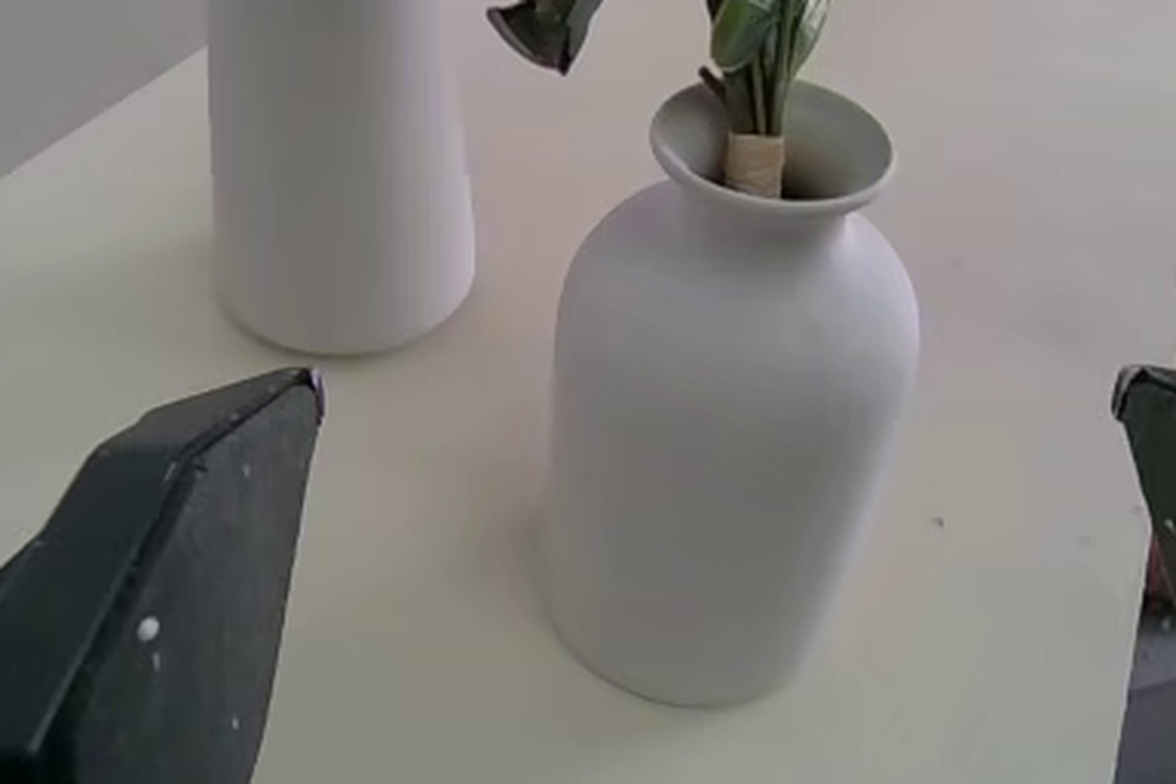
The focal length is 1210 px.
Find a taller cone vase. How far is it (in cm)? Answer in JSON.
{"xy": [341, 93], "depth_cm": 31.7}
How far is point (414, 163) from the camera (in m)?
0.34
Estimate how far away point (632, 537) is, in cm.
25.7
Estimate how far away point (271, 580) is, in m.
0.09
